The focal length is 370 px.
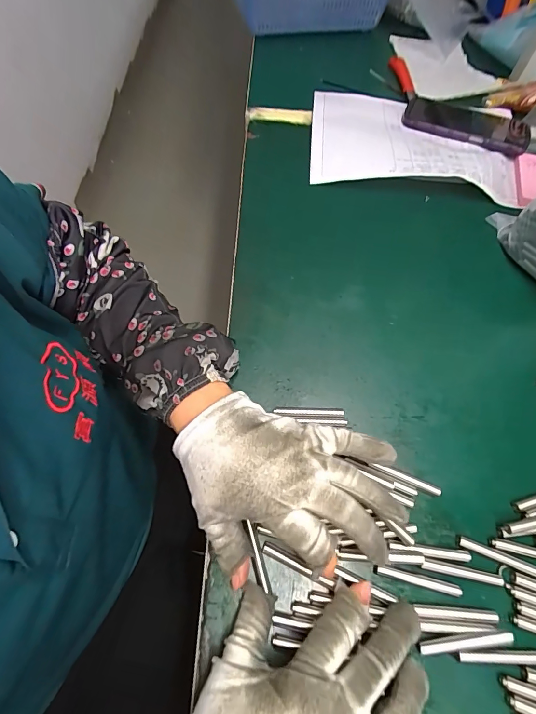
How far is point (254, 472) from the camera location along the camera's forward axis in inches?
9.28

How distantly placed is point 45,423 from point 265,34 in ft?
2.577

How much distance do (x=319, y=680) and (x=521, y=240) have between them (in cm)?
43.1

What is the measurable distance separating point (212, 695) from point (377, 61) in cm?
89.7

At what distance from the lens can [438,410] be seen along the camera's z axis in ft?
1.056

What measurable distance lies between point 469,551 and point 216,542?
182 millimetres

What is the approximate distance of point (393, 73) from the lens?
0.599m

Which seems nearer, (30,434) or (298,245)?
(30,434)

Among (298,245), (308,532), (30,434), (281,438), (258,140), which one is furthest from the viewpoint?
(258,140)

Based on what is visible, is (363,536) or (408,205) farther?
(408,205)

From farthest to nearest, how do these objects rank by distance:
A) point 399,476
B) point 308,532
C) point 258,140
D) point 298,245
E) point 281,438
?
1. point 258,140
2. point 298,245
3. point 399,476
4. point 281,438
5. point 308,532

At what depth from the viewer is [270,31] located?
64.9cm

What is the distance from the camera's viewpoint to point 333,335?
0.356 metres

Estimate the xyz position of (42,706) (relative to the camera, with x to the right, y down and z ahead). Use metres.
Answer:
(-0.183, 0.284, 0.320)

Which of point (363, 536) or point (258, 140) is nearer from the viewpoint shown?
point (363, 536)

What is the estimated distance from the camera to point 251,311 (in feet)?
1.168

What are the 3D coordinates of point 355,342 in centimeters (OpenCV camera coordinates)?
(8.5, -1.5, 35.1)

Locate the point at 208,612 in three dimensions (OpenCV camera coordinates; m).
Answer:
(-0.038, 0.165, 0.249)

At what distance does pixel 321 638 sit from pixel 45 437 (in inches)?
7.70

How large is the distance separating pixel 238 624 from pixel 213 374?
15.8cm

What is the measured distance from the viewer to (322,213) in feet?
1.485

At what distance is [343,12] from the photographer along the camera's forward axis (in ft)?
2.251

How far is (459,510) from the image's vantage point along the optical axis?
0.927 ft
